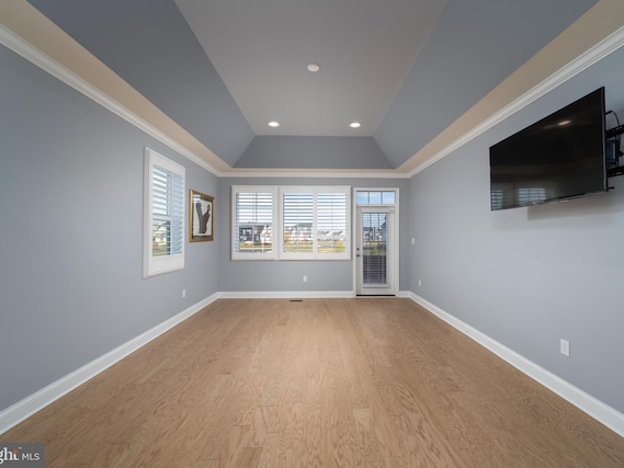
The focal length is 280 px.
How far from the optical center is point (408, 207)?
18.8 feet

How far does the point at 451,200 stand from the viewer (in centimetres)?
403

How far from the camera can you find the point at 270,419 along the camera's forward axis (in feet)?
6.46

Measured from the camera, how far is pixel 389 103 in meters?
3.74

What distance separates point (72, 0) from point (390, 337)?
4.12 meters

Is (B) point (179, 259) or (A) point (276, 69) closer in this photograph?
(A) point (276, 69)

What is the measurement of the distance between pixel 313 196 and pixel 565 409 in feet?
15.4

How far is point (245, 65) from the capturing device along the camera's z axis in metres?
2.97

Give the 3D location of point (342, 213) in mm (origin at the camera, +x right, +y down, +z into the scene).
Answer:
(651, -435, 5773)

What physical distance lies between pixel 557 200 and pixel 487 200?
114 cm

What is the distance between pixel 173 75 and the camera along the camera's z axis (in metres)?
2.71

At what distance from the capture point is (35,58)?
6.67ft

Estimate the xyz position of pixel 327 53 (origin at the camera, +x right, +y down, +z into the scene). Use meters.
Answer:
(0.16, -1.80, 2.76)

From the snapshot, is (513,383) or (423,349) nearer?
(513,383)

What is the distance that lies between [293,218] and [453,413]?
4377 mm

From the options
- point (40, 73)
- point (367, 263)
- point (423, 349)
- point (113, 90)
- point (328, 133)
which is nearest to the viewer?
point (40, 73)

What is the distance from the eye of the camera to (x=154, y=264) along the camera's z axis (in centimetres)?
347

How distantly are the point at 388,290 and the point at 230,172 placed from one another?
4.11 meters

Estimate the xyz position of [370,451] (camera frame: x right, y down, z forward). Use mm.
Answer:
(353, 1309, 1660)

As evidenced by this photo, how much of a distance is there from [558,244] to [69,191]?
4085 millimetres

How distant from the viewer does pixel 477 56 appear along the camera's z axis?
91.5 inches

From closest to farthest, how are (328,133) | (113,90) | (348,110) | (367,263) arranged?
(113,90) < (348,110) < (328,133) < (367,263)

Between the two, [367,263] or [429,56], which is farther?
[367,263]
